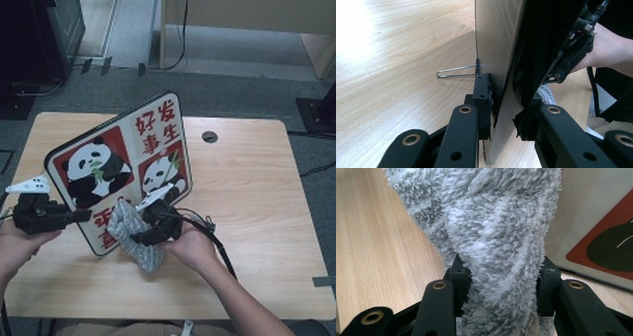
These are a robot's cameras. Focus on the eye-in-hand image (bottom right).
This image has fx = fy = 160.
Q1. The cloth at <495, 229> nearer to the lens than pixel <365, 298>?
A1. Yes

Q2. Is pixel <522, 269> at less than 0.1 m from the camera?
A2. Yes

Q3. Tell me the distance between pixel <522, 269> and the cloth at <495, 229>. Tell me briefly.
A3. That's roughly 0.023 m.

